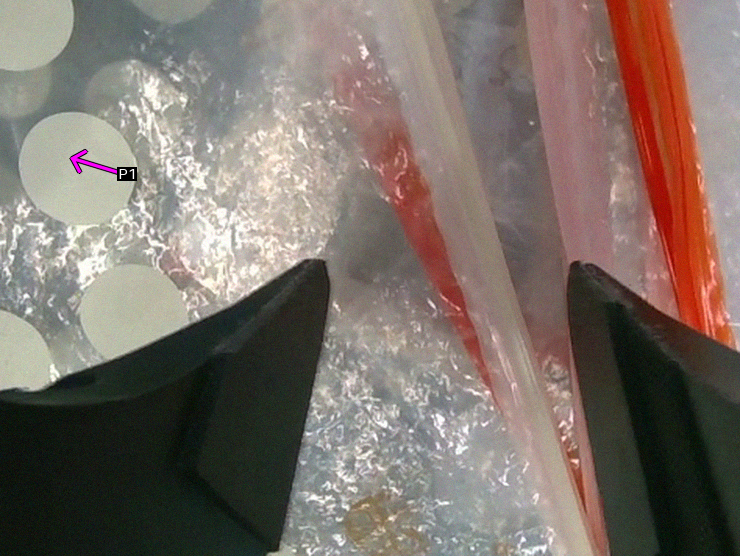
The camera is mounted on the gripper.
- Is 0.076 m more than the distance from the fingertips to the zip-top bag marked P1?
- No.
